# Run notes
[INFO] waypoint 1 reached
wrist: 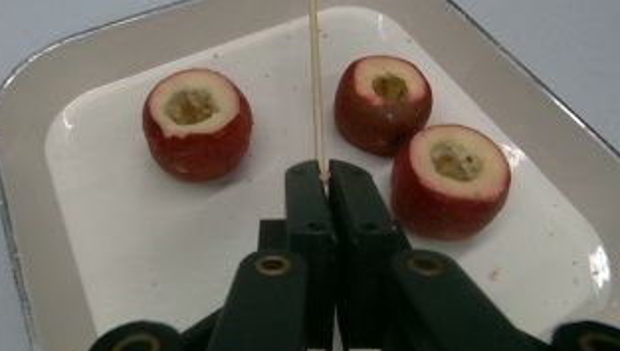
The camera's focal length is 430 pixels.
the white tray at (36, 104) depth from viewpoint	127 millimetres.
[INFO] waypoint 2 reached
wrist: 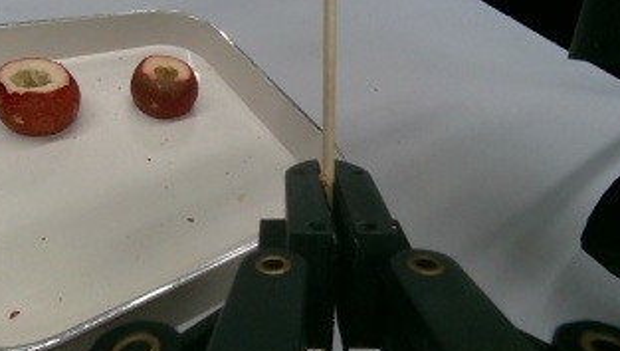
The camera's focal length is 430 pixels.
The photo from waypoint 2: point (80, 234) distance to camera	141 millimetres.
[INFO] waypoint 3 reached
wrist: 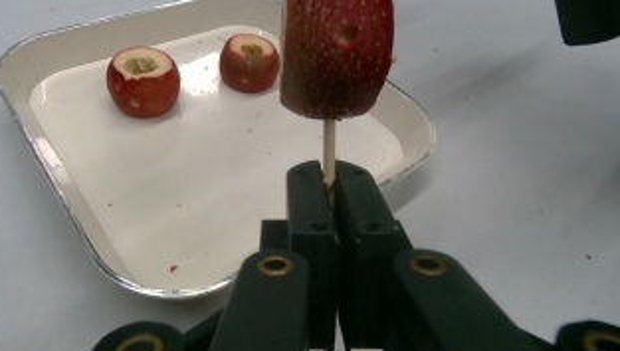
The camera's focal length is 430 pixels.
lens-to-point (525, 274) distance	173 millimetres.
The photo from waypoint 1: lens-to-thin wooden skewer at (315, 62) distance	132 millimetres.
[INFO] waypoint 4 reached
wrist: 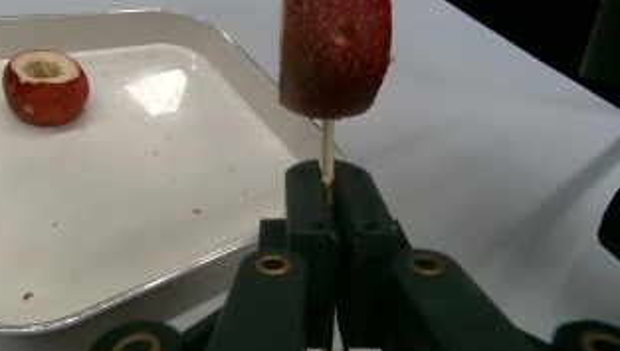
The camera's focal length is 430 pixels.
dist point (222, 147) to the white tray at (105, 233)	66 millimetres.
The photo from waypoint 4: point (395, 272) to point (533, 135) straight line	283 millimetres.
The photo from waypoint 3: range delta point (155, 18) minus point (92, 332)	92 millimetres.
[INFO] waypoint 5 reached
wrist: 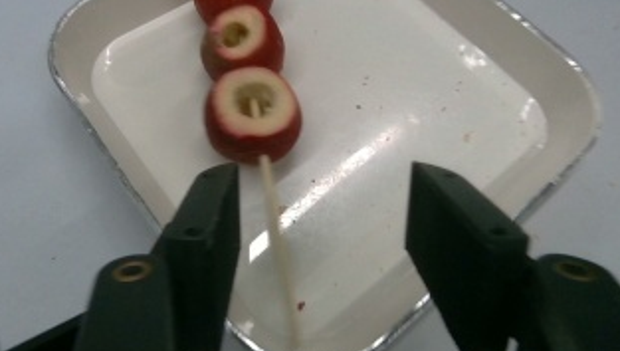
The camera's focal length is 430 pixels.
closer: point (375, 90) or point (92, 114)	Point (92, 114).
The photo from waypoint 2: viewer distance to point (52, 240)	137 millimetres.
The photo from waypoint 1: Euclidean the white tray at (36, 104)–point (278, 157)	77 millimetres.
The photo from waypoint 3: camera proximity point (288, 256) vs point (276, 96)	Point (288, 256).
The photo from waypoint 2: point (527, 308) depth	180 millimetres.
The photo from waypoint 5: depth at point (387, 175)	149 millimetres.
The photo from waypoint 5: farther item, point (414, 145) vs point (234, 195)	Point (414, 145).
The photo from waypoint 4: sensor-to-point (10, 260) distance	127 millimetres.
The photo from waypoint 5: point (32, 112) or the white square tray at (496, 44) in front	Point (32, 112).
